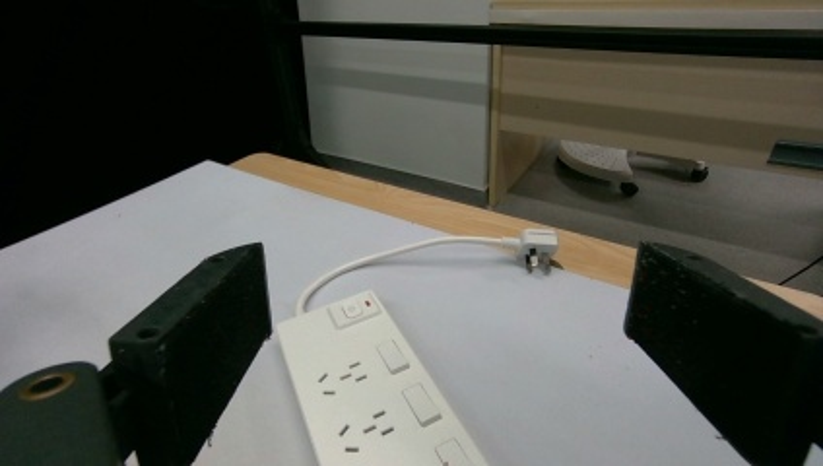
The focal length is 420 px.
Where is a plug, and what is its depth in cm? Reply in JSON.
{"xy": [538, 237], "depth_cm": 39.8}
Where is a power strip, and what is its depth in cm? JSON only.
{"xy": [379, 414], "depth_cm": 26.3}
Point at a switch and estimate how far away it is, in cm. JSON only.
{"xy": [427, 412], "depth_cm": 26.1}
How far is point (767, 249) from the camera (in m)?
1.37
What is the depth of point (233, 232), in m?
0.50
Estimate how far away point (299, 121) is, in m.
1.62
